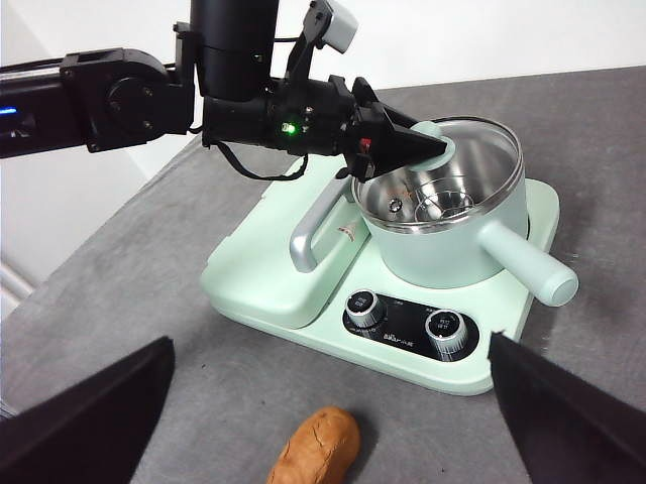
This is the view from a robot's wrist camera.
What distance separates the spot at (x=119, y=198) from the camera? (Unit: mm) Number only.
1499
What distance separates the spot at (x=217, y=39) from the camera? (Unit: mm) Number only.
313
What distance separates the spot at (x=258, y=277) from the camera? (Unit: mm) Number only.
499
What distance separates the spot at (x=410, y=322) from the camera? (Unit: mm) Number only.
423
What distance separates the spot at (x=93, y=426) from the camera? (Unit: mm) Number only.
88
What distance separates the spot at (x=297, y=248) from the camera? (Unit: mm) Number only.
462
